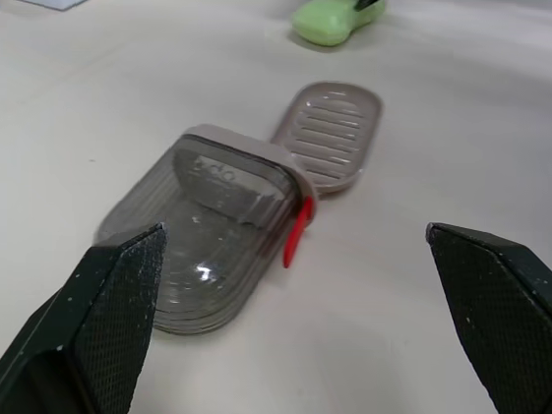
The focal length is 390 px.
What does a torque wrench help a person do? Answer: It helps them tighten a bolt or nut to a set amount of torque.
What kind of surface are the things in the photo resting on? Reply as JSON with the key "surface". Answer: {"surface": "a plain, smooth, whitish surface"}
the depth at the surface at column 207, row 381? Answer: 13.7cm
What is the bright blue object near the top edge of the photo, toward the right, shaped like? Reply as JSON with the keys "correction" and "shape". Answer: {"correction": "the object there is light green, not bright blue", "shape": "rounded and bulbous, with a narrower part and a dark piece at one end"}
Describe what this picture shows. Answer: Two dark gripper fingers reach in over a whitish surface that holds a see-through container with a greyish rim and a red piece, a small ridged greyish-brown tray, and a light green object behind them.
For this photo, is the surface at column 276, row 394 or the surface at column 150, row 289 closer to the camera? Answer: The surface at column 150, row 289
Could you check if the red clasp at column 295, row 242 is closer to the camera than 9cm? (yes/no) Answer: No
